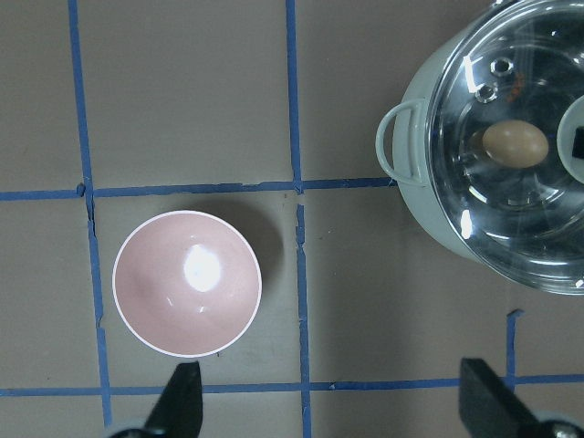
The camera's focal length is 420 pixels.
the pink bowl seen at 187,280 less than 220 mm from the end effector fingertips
nope
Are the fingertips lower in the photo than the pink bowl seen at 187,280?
yep
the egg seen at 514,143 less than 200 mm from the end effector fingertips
nope
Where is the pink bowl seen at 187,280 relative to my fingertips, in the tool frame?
left: 136 mm, down: 46 mm and forward: 314 mm
